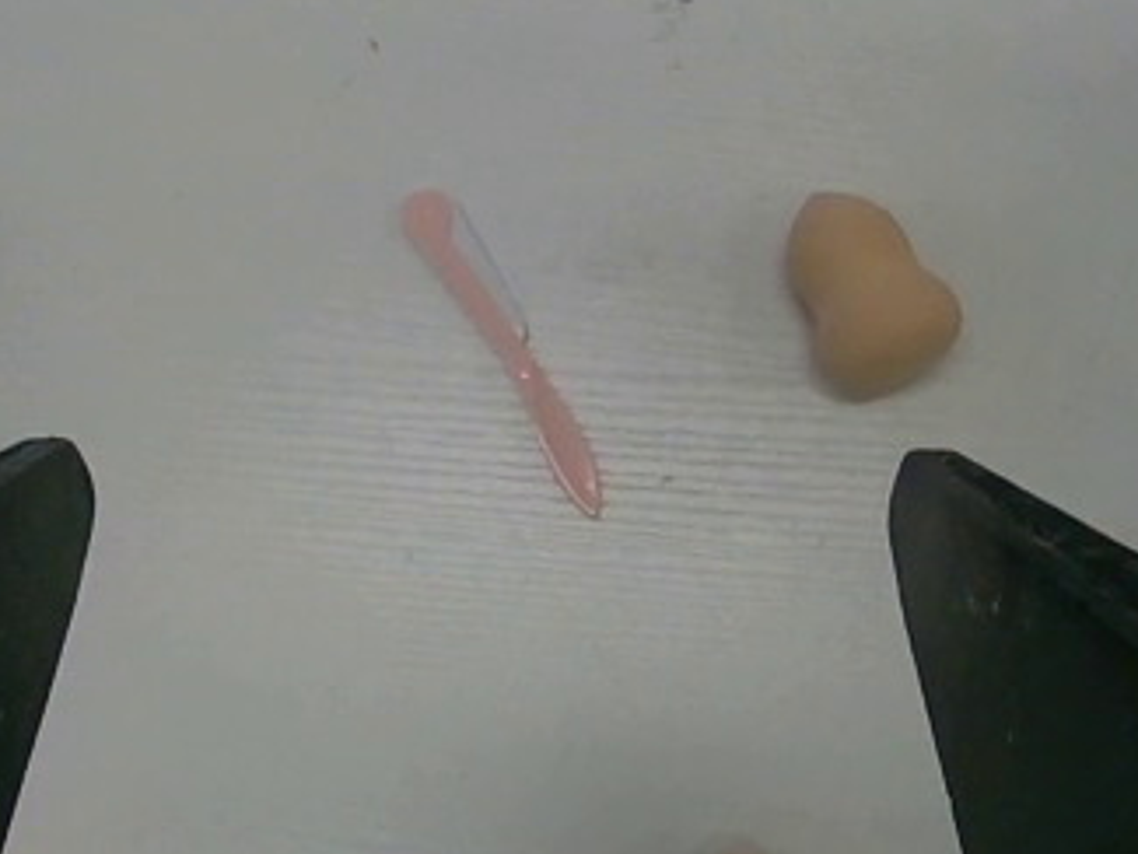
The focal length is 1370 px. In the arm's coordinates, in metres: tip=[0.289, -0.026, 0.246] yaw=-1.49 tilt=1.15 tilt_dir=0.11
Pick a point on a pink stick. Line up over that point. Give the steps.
Pink stick: at (498, 348)
Where the gripper would land: (569, 604)
Offset right in the image ~ -0.020 m
Offset up in the image ~ 0.071 m
Image right, in the arm's axes = (cos(yaw), sin(yaw)) = (cos(-1.49), sin(-1.49)) = (0.081, -0.997)
Image up, in the arm's axes = (-sin(yaw), cos(yaw)) = (0.997, 0.081)
Move = offset right * image right + offset up * image up = -0.020 * (0.081, -0.997) + 0.071 * (0.997, 0.081) = (0.069, 0.026) m
Target = tip + move = (0.289, -0.026) + (0.069, 0.026) = (0.358, 0.000) m
Distance to move = sqrt(0.069**2 + 0.026**2) = 0.074 m
Lined up to begin with (within 0.02 m)? 0.074 >= 0.02, so no
